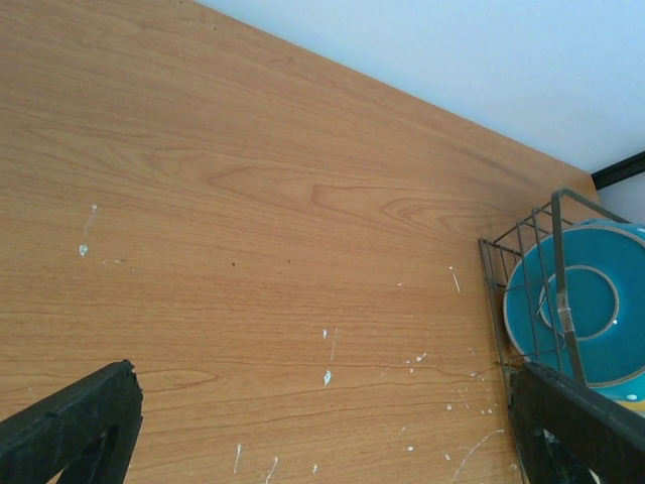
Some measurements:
Query: Along the gripper's axis, how far is the teal plate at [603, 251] ahead of the jaws, in inches? No need to be exact.
Result: Around 12 in to go.
Query: The teal plate, relative to the gripper: left side or right side?
Result: The teal plate? right.
